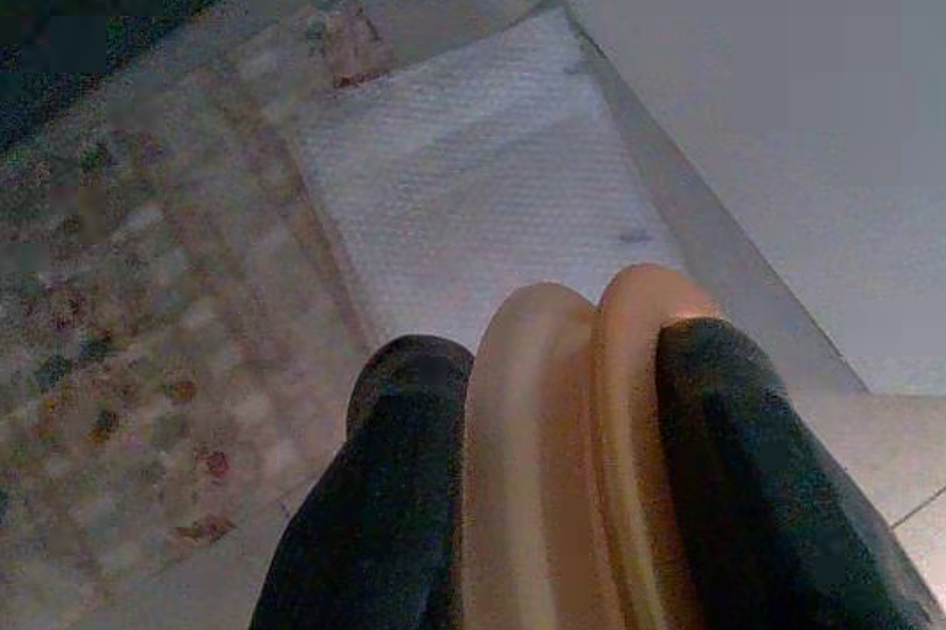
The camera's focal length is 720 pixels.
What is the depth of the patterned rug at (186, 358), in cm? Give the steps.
True size ~ 40.2 cm
Edges: (56, 137), (270, 499)
Size in pixels = sqrt((270 - 56)**2 + (499 - 137)**2) = 421 px
Depth = focal length * true size / size in pixels = 720 * 40.2 / 421 = 68.8 cm
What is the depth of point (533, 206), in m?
0.664
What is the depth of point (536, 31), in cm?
67.7
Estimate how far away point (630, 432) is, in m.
0.073
